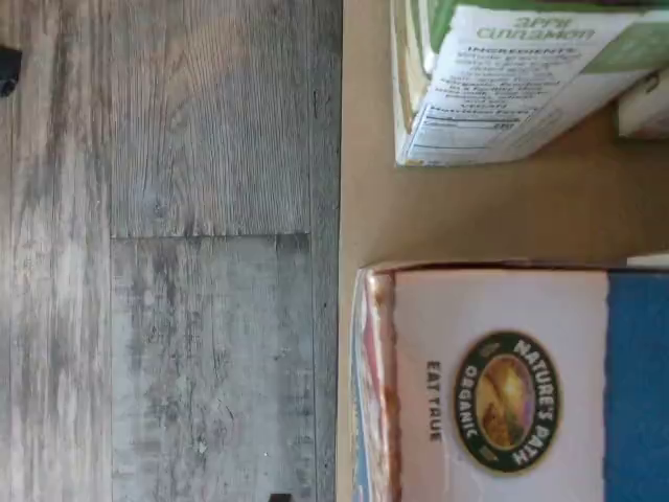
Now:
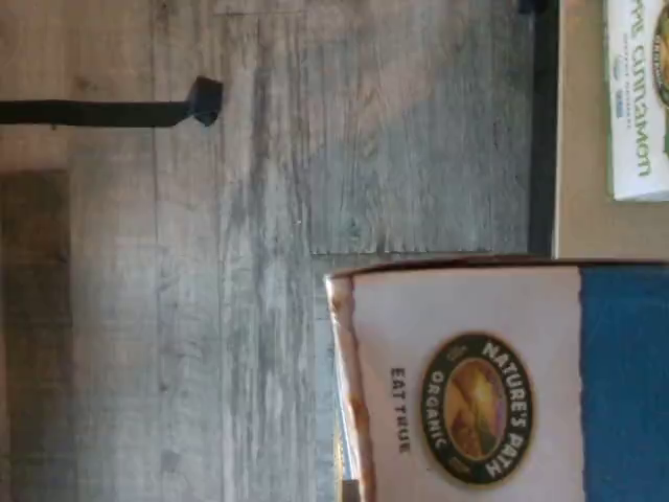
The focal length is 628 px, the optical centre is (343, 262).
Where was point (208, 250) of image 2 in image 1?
[0, 233]
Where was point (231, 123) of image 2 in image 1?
[29, 93]
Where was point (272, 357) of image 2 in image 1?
[65, 354]
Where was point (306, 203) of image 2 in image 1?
[107, 180]
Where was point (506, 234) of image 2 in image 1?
[326, 214]
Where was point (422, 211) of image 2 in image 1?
[235, 190]
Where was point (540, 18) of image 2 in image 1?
out of view
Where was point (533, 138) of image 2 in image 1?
hidden
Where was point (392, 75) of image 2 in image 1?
[203, 39]
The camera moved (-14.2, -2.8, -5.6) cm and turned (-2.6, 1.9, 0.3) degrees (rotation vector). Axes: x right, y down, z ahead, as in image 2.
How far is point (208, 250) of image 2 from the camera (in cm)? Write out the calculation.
Same point in image 1: (0, 233)
Lens distortion: small
With the camera's turn undone = (0, 233) rotated by (2.6, -1.9, -0.3) degrees = (-29, 205)
Parallax in x = -29 - 208 = -237 px
Pixels from centre = -29 - 343 = -372 px
Depth = (focal length * move right - pixels from centre * move ahead) / parallax = (628 * (-14.2) - (-372) * (-5.6)) / (-237) = (-8917.6 - 2083.2) / (-237) = -11000.8 / (-237) = 46.4 cm
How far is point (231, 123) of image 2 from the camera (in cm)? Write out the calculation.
Same point in image 1: (29, 93)
Lens distortion: small
With the camera's turn undone = (29, 93) rotated by (2.6, -1.9, -0.3) degrees = (-3, 61)
Parallax in x = -3 - 231 = -234 px
Pixels from centre = -3 - 343 = -346 px
Depth = (focal length * move right - pixels from centre * move ahead) / parallax = (628 * (-14.2) - (-346) * (-5.6)) / (-234) = (-8917.6 - 1937.6) / (-234) = -10855.2 / (-234) = 46.4 cm
